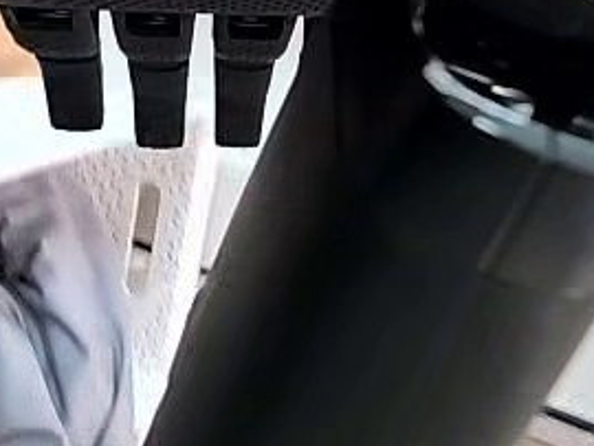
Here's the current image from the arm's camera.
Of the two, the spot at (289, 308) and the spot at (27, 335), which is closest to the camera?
The spot at (289, 308), it seems.
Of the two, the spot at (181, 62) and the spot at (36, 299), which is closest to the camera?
The spot at (181, 62), it seems.
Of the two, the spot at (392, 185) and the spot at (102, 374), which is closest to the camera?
The spot at (392, 185), it seems.
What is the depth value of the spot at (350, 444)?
Somewhere near 7.1 cm.
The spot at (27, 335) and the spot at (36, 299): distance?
Close to 1.9 cm.
